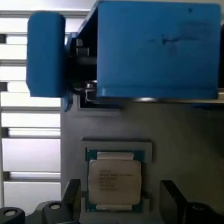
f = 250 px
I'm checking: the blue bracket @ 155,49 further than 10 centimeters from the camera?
Nope.
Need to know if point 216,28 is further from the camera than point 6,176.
Nope.
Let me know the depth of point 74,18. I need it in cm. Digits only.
20.7
